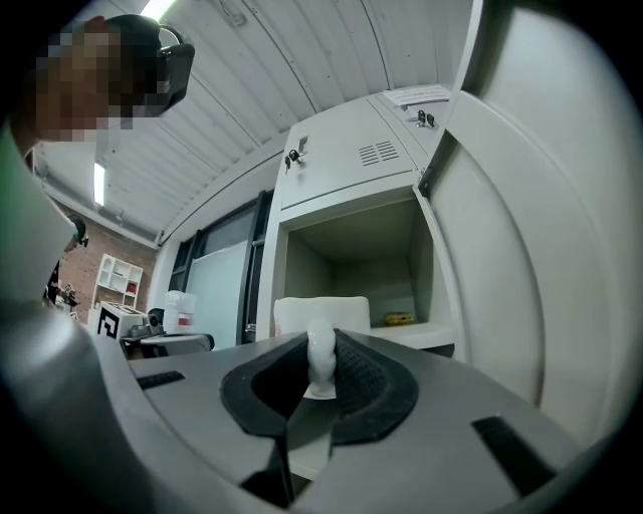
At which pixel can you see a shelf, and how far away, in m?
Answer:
column 427, row 334, 0.170 m
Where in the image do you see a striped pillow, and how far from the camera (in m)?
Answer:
Not in frame.
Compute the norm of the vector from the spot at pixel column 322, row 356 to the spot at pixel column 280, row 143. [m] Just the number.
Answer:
1.839
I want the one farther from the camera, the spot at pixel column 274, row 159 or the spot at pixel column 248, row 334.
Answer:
spot at pixel column 274, row 159
